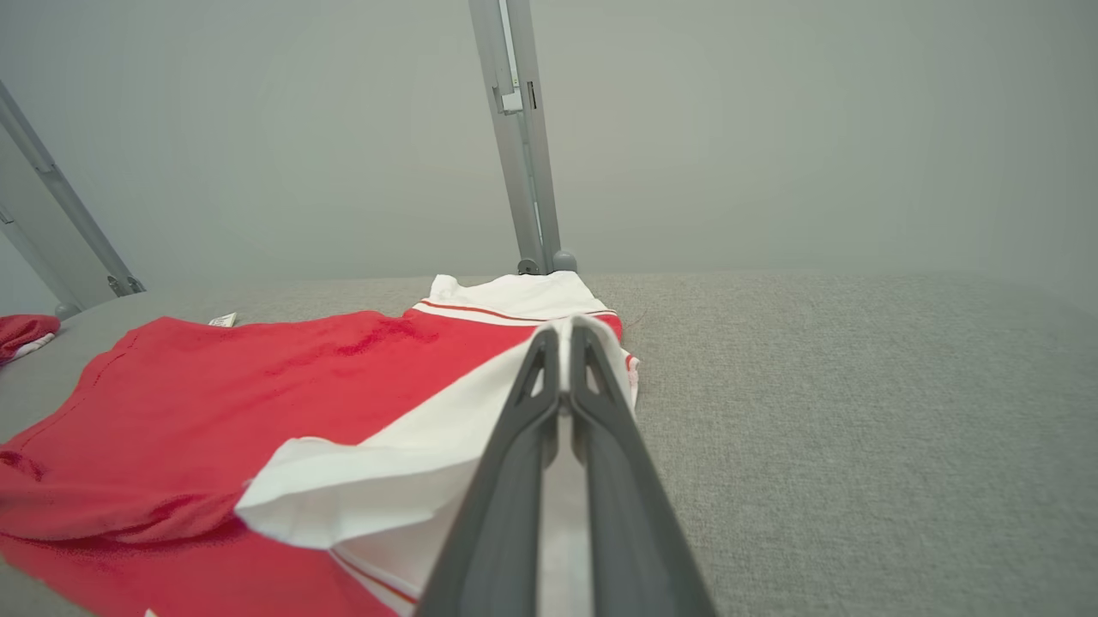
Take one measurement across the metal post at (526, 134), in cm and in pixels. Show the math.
Actual size ≈ 7.2 cm
Opposite edges: (495, 140), (546, 131)
Size in the image = √((546 − 495)² + (140 − 131)²) = 52 px
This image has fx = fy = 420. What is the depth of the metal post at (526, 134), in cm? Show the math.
Distance = focal length × actual size / size in the image = 420 × 7.2 / 52 = 58.2 cm
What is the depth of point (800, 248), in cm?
58.0
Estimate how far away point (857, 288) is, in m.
0.31
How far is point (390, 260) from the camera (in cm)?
73.5
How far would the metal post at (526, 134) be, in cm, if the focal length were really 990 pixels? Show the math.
Distance = focal length × actual size / size in the image = 990 × 7.2 / 52 = 137.1 cm
